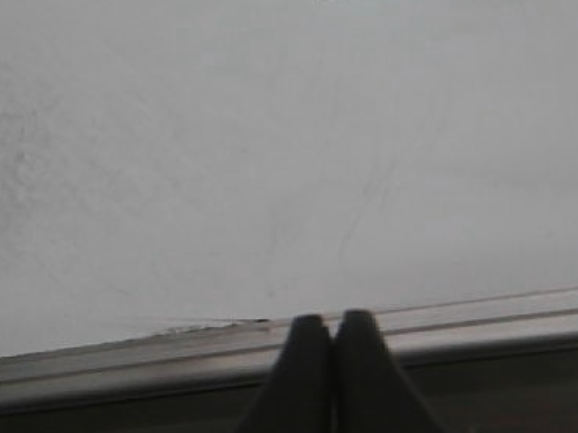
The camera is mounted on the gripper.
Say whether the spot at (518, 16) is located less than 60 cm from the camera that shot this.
Yes.
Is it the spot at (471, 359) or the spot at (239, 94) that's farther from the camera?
That would be the spot at (239, 94).
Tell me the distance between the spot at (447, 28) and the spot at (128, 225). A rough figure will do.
Roughly 15 cm in a straight line.
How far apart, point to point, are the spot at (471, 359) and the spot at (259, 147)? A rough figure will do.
Around 11 cm.
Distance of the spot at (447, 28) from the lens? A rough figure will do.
Approximately 29 cm.
